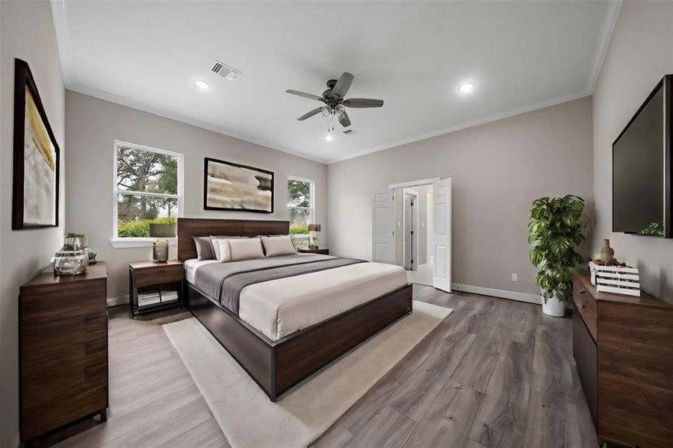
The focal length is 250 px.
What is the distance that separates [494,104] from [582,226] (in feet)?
6.87

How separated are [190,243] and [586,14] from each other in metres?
5.32

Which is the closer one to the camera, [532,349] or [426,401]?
[426,401]

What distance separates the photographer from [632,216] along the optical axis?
1.66 metres

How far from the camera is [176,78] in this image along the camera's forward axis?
120 inches

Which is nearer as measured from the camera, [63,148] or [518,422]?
[518,422]

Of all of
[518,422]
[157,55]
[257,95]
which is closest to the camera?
[518,422]

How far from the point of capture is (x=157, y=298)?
11.0 feet

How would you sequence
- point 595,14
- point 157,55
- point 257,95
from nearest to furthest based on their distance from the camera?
point 595,14
point 157,55
point 257,95

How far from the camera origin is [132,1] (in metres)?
2.01

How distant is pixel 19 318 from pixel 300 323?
1544mm

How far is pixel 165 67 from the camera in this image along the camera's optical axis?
2.83 m

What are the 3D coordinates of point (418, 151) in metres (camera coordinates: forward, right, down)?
(4.99, 1.67, -1.48)

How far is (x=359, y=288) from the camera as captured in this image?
8.20 feet

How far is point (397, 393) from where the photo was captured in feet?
5.88

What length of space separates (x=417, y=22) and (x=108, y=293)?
16.2ft

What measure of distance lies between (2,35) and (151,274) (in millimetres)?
2797

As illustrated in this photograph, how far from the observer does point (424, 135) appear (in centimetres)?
484

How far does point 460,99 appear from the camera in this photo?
3.52 m

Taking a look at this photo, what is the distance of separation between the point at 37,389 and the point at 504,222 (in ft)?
16.9

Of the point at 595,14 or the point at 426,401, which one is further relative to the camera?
the point at 595,14

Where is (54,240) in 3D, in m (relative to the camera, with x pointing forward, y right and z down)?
(2.37, -2.72, 0.15)

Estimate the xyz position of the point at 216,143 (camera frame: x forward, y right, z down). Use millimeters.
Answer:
(4535, -2208, -1483)
